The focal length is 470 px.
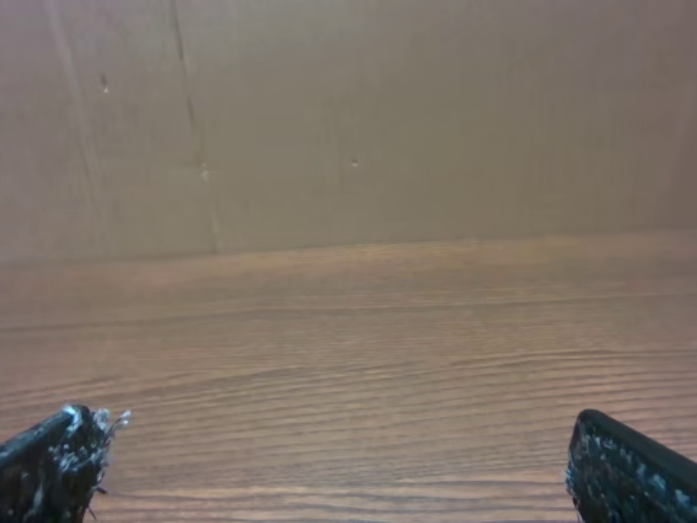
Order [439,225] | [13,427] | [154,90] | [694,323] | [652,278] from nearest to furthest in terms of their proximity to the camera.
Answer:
[13,427] < [694,323] < [652,278] < [154,90] < [439,225]

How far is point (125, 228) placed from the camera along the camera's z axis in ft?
2.066

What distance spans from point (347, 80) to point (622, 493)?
1.779ft

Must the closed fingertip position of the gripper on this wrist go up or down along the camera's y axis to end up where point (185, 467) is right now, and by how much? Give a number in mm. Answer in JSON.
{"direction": "down", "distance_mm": 106}

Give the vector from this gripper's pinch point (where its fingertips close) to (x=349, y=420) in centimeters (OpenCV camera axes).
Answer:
(0.2, 8.4, 25.6)

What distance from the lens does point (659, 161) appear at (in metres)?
0.601

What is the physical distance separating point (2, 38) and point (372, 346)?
1.799ft

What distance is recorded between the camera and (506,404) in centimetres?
35.5

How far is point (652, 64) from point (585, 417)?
61.6 centimetres

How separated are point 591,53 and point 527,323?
0.335 metres

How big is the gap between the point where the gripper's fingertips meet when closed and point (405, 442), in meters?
0.255

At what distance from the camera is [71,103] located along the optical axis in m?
0.563

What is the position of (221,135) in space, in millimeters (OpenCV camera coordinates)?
(-158, -156, 581)

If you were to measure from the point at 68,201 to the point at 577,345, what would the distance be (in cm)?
62.3

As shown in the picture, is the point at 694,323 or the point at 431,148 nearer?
the point at 694,323

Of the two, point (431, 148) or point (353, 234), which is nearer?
point (431, 148)

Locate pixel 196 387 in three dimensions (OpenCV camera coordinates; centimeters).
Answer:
(-12.8, 10.6, 39.5)

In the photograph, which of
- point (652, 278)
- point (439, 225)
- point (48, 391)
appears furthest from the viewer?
point (439, 225)

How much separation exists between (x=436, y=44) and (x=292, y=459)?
465 mm

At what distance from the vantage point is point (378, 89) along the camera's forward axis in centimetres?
56.0

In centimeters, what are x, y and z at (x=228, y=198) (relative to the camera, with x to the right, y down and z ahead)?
(-15.7, -8.3, 61.4)

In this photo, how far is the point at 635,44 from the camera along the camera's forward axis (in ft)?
1.782

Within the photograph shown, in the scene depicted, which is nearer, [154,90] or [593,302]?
[593,302]

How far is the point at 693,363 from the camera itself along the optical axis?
0.384 m

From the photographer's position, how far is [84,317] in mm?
510

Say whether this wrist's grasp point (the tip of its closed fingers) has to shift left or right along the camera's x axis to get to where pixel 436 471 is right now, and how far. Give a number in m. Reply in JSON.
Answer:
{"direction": "right", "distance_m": 0.058}

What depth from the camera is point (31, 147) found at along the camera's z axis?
58.3cm
